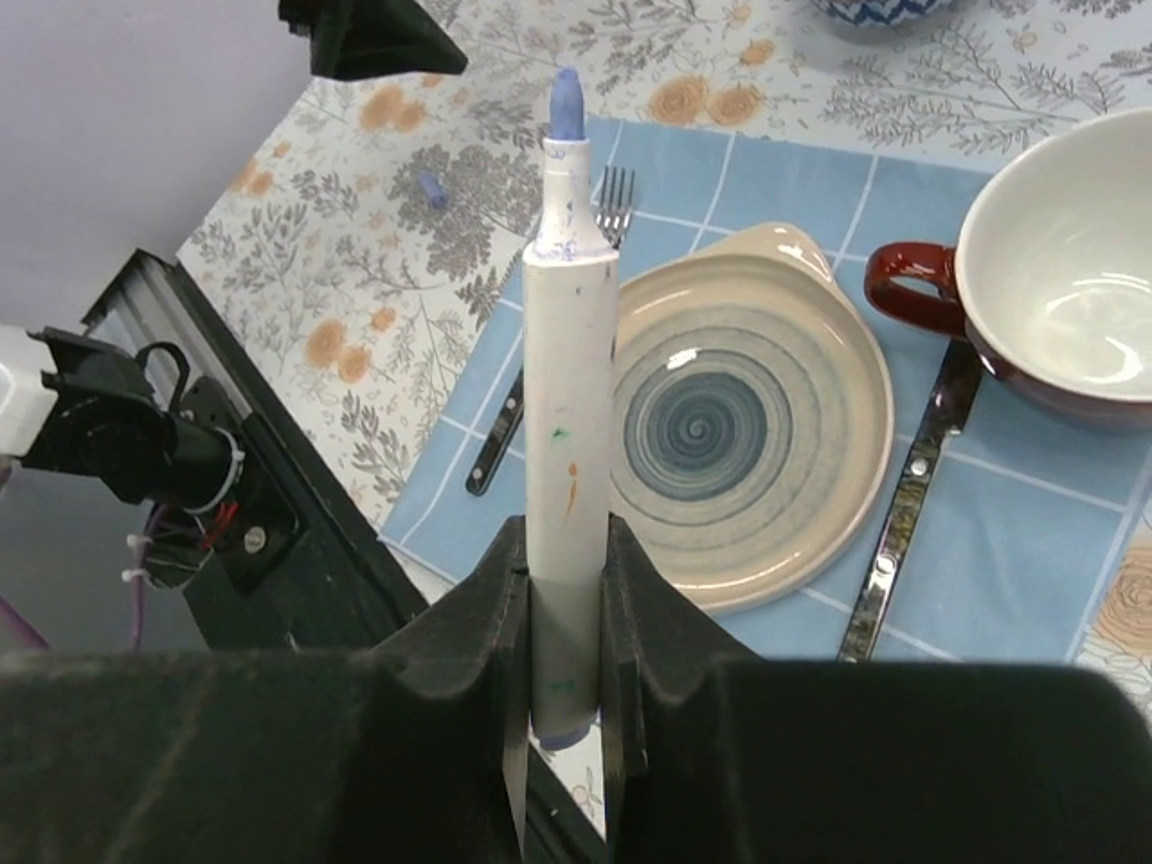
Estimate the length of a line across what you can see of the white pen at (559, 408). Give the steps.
Actual size ≈ 1.2 cm
Edges: (524, 408), (612, 408)
Apparent size = 612 − 524 = 88 px
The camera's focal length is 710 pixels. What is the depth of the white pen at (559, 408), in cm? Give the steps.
Distance = focal length × actual size ÷ apparent size = 710 × 1.2 ÷ 88 = 9.7 cm
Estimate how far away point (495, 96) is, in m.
0.533
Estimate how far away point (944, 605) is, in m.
0.295
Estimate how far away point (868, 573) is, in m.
0.308
